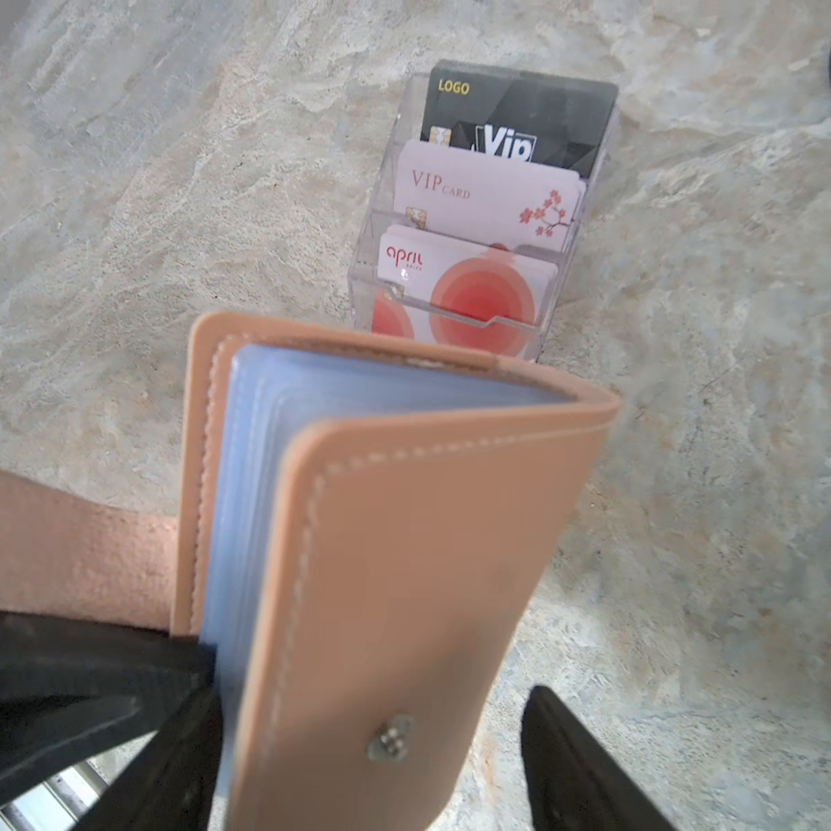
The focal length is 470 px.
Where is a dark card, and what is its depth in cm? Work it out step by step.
Location: (514, 113)
Endpoints: (428, 91), (605, 132)
Apparent size = sqrt((605 - 428)**2 + (132 - 91)**2) = 182 px
Real size ~ 8.7 cm
Distance from the camera = focal length * real size / apparent size = 470 * 8.7 / 182 = 22.5 cm
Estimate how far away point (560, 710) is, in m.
0.083
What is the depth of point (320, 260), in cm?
30.8
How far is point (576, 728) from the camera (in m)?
0.079
